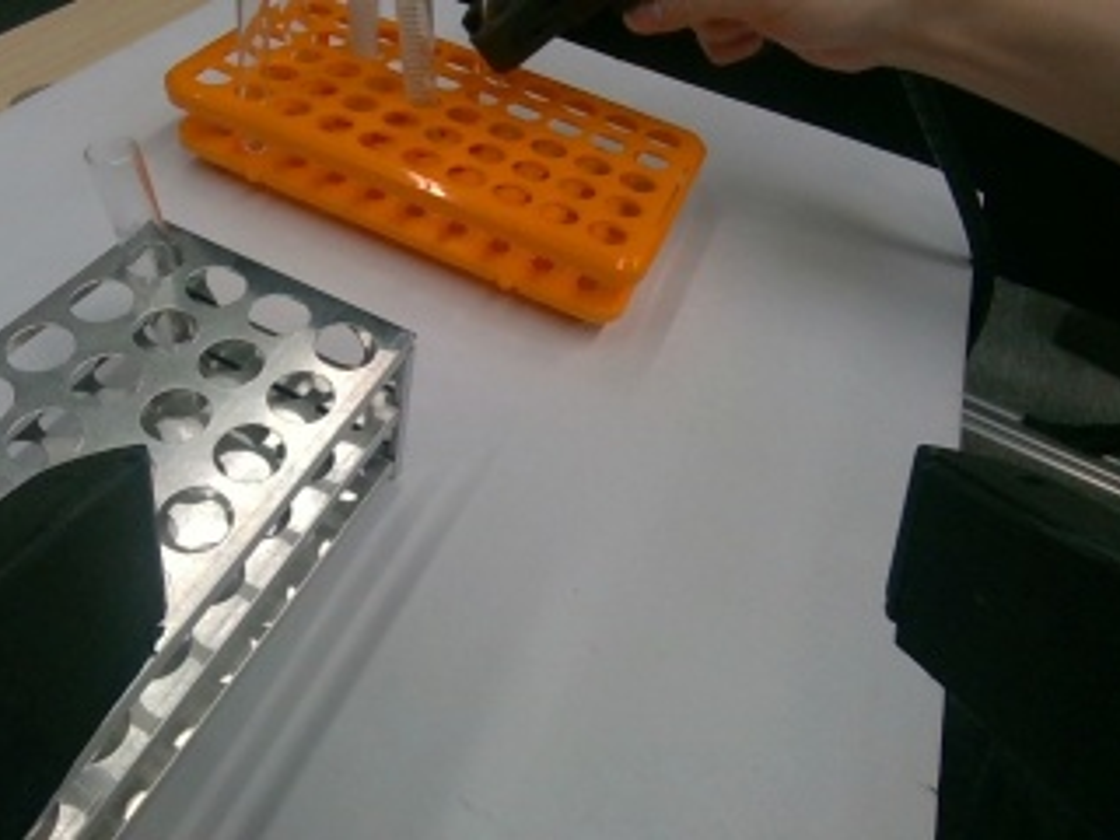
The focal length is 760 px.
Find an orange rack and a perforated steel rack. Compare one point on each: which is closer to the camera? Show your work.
Orange rack: pixel (523, 180), depth: about 34.0 cm
Perforated steel rack: pixel (201, 358), depth: about 21.8 cm
Comparison: 21.8 < 34.0
Closer: perforated steel rack
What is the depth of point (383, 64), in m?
0.385
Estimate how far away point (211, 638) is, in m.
0.197
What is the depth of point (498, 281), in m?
0.343
